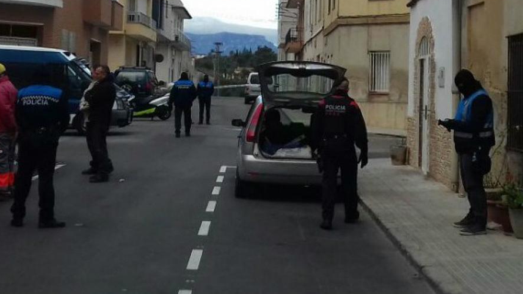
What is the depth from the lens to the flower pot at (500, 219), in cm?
929.7
